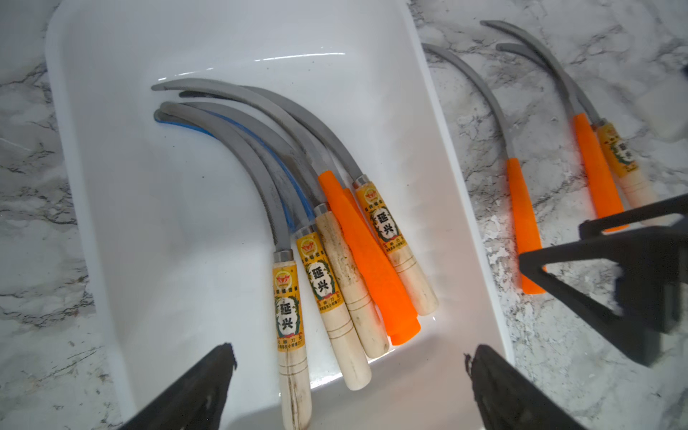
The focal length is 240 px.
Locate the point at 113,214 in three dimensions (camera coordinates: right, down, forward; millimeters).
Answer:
(-150, -2, 155)

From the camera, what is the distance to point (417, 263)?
22.5cm

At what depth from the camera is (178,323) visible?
0.20 m

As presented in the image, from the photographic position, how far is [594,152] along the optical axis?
29.7 centimetres

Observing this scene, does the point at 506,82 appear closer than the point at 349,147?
No

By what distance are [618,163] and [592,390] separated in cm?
25.7

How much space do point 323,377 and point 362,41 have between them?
0.30 metres

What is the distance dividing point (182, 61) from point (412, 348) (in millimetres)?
330

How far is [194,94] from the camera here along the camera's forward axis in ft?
0.72

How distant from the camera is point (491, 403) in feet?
0.23

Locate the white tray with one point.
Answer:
(148, 223)

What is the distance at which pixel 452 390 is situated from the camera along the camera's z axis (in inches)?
8.27

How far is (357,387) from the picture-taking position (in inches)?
7.99

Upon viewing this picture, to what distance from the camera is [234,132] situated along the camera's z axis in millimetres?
217

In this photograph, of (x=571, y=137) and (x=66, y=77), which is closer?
(x=66, y=77)

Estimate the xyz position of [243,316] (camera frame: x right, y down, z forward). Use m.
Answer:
(-0.090, 0.081, 0.211)

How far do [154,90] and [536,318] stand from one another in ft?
1.48

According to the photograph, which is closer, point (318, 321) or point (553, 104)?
point (318, 321)
